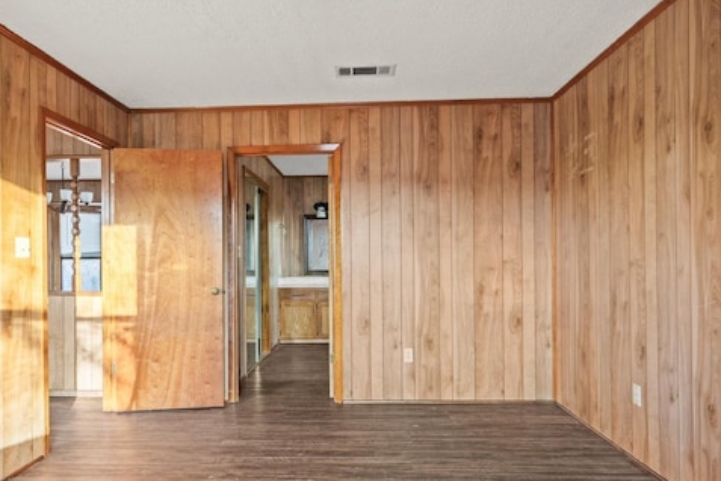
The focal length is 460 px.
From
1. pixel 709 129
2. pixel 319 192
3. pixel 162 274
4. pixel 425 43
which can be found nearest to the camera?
pixel 709 129

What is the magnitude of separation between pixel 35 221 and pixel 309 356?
3.51m

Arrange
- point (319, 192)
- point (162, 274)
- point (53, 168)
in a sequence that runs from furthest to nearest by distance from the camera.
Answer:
point (319, 192) → point (53, 168) → point (162, 274)

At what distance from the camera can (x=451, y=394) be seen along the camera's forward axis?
12.5ft

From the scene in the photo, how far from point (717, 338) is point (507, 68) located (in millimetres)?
2050

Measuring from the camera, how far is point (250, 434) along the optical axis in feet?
10.0

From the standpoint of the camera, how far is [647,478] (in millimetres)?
2534

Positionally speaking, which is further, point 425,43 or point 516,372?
point 516,372

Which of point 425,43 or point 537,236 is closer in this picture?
point 425,43

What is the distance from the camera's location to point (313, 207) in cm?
693

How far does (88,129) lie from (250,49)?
1.40m

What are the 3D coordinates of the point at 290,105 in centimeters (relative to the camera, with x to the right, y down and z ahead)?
(-59, -113, 385)

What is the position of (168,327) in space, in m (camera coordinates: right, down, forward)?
(-1.53, 0.69, 3.55)

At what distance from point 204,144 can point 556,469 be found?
11.3ft

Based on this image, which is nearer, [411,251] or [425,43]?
[425,43]

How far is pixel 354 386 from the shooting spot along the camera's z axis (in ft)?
12.5

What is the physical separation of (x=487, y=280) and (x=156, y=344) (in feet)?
8.90

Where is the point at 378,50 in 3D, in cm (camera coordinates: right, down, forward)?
(10, -117, 291)

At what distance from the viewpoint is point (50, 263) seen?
15.9ft

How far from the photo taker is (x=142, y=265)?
353 cm

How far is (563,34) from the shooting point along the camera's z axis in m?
2.80

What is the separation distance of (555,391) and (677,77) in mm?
2469

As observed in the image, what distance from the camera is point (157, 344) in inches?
139
